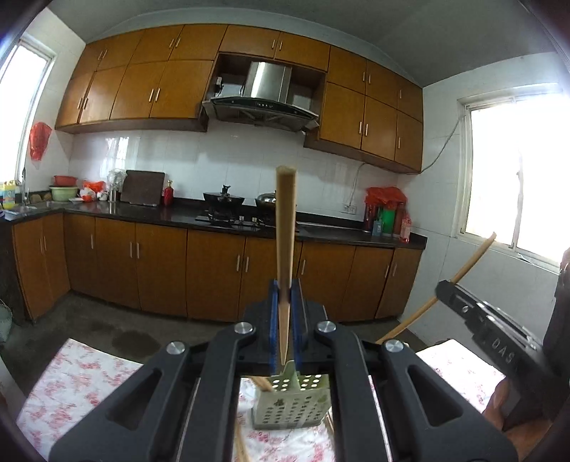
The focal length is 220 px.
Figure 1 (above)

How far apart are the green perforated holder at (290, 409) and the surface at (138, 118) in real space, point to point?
1.87 m
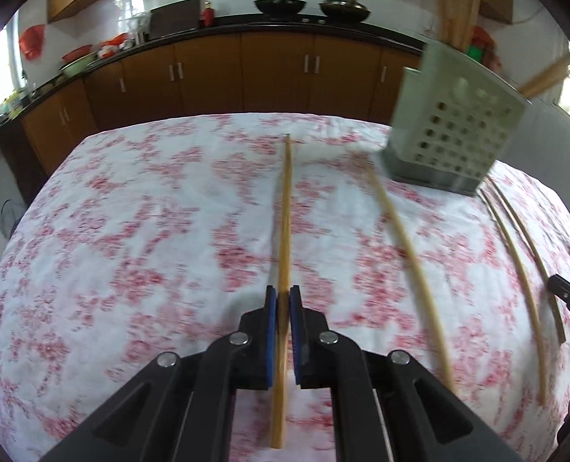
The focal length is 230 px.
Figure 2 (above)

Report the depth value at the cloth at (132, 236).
0.15 m
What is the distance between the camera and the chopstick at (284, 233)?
0.16 m
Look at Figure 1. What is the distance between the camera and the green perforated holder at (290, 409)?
0.26 m
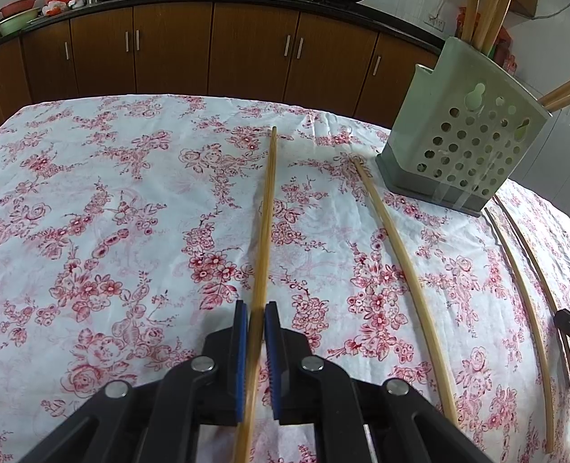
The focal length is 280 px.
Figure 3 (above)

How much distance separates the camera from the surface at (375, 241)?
0.18 m
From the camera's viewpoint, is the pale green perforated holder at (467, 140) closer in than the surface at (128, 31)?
yes
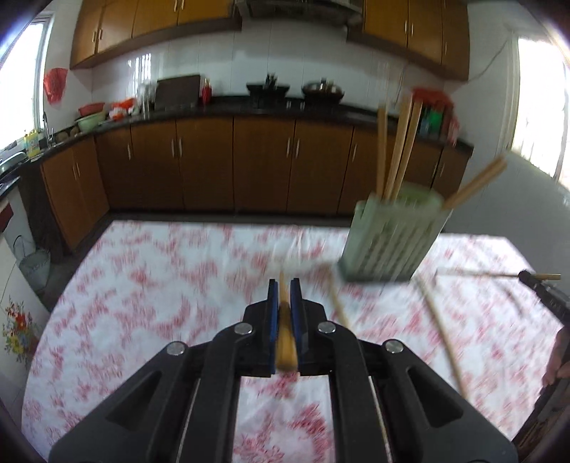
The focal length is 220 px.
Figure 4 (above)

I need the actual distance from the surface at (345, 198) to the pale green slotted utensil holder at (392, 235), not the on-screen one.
1.34 m
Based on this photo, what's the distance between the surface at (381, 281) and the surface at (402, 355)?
0.28 m
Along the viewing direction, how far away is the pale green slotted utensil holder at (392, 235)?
0.26 m
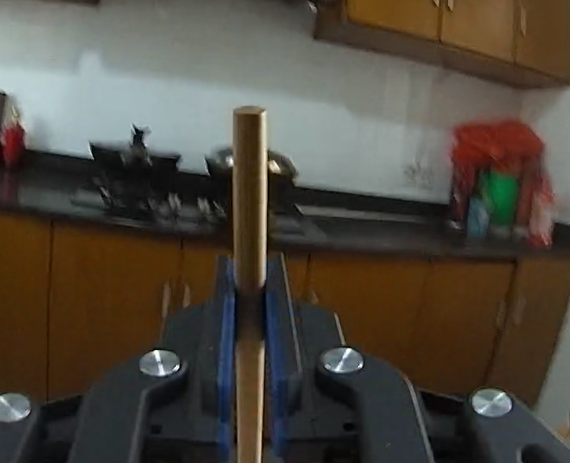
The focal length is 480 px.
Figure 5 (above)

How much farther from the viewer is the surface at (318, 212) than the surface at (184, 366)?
1.86 m
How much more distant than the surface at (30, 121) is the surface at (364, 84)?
0.27 m
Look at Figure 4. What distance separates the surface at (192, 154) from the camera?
1.27 m
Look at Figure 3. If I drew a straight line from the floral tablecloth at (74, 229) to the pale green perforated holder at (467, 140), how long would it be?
0.29 m
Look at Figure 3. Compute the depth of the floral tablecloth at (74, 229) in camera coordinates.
0.13 m
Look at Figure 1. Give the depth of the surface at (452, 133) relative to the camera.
1.35 m
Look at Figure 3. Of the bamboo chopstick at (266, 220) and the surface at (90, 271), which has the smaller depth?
the surface at (90, 271)
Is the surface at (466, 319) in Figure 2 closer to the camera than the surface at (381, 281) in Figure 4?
yes
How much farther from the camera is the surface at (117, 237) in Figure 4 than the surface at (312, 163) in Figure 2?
0.13 m
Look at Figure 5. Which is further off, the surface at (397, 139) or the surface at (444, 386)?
the surface at (397, 139)
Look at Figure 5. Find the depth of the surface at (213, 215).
1.48 m
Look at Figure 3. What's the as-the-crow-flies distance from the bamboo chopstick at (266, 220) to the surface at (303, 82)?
1.26 m
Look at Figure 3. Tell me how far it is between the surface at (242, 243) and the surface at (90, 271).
0.09 m
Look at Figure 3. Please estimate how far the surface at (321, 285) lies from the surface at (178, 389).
0.10 m
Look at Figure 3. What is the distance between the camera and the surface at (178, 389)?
0.06 m
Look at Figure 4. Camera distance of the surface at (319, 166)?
1.38 m
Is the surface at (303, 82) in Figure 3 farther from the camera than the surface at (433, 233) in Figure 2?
yes
